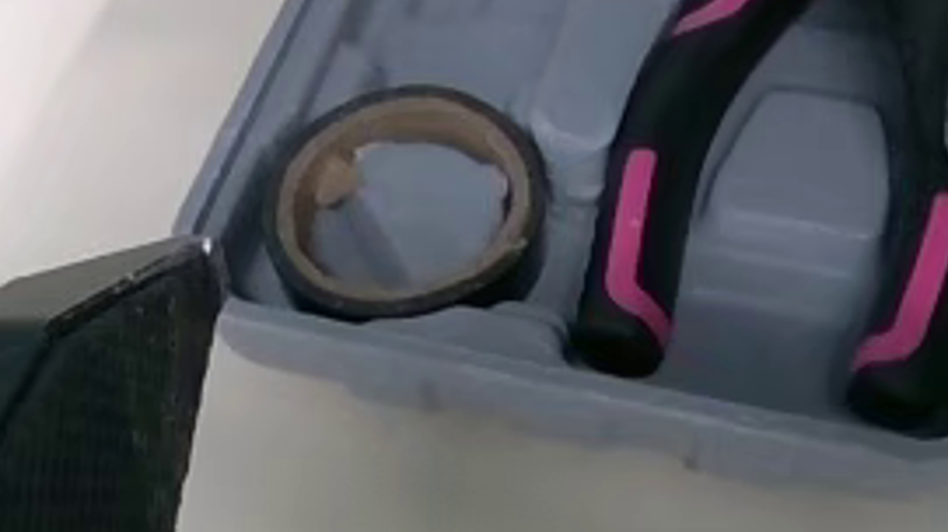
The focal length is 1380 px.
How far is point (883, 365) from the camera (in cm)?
17.6
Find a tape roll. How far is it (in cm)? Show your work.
Location: (313, 180)
Opposite edges: (267, 204), (547, 204)
Span in the image = 547 - 267 = 280 px
Actual span: about 4.2 cm
Depth = focal length * actual span / span in the image = 1380 * 4.2 / 280 = 20.7 cm
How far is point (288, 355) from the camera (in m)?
0.19
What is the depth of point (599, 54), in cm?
22.7
